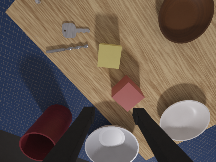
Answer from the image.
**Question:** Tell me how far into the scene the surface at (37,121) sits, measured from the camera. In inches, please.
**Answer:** About 10.1 inches

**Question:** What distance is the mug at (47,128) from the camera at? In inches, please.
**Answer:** About 9.3 inches

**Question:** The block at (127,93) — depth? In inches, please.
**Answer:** About 9.7 inches

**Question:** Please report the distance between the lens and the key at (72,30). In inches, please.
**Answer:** About 9.9 inches

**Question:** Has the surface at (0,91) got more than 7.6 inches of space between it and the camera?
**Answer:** Yes

